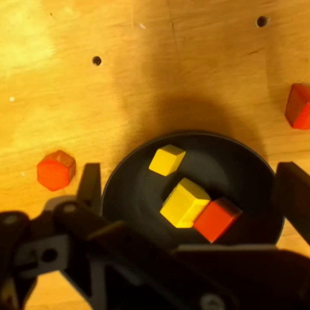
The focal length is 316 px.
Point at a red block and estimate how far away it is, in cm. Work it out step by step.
Pixel: (214, 221)
Edge pixels: (201, 234), (230, 201)
Size in the image = sqrt((230 - 201)**2 + (234 - 201)**2) = 44 px
Real size ~ 4.6 cm
Distance from the camera = focal length * real size / size in the image = 316 * 4.6 / 44 = 33.0 cm
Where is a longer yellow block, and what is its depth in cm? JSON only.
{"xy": [183, 205], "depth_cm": 31.8}
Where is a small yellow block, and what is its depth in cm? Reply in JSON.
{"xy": [167, 162], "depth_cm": 31.3}
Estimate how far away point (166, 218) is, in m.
0.328
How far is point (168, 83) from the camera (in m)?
0.318
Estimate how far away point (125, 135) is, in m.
0.340
